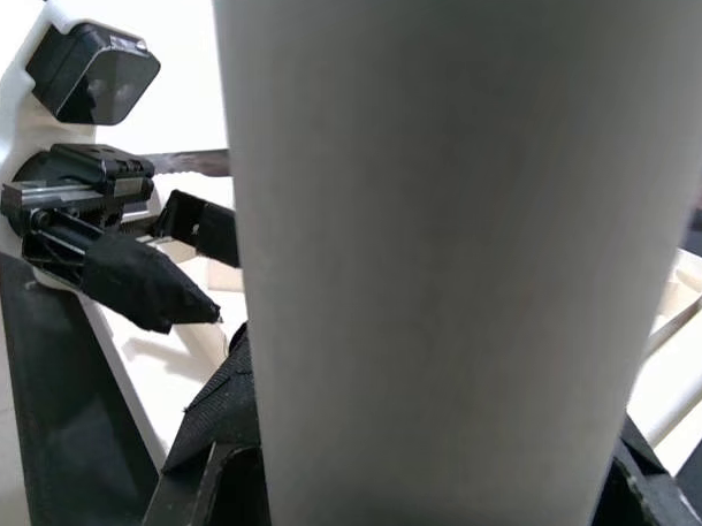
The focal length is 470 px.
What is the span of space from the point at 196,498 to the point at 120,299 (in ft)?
0.42

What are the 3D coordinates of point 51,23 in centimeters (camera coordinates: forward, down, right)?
(16.7, -8.6, -10.8)

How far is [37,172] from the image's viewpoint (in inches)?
7.42

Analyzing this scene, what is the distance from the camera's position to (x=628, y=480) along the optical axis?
0.06 m

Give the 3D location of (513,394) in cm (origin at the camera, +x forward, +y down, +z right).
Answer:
(5.2, 1.5, 1.8)

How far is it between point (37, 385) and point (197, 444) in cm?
23.4

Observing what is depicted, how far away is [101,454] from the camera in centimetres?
21.9

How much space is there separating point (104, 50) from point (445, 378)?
18.4 centimetres

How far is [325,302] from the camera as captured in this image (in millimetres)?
52

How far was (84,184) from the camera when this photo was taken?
19.2cm

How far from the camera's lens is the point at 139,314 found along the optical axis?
0.17 metres

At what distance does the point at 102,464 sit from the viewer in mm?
215

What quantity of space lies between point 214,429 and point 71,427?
20.8 cm

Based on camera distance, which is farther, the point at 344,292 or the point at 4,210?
the point at 4,210

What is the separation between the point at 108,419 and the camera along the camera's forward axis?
232 mm

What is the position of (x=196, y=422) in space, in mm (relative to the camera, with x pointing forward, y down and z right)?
(67, 23, -22)

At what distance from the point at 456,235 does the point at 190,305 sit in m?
0.14

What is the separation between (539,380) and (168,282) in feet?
0.47

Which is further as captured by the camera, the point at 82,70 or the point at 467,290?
the point at 82,70

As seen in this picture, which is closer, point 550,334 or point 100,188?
point 550,334

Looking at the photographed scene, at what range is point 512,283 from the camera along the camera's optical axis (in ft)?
0.15
